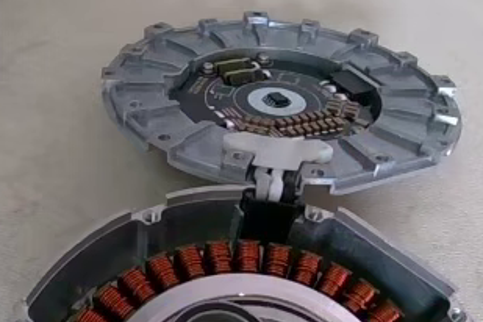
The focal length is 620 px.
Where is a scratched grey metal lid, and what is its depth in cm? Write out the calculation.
Pixel: (289, 107)
Edges: (104, 75), (456, 139)
Span in the image = sqrt((456 - 104)^2 + (139 - 75)^2) = 358 px
Physical span ≈ 8.4 cm
Distance from the camera = focal length * physical span / span in the image = 620 * 8.4 / 358 = 14.5 cm
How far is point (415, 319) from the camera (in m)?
0.123
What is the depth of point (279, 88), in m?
0.169
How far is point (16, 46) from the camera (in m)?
0.188
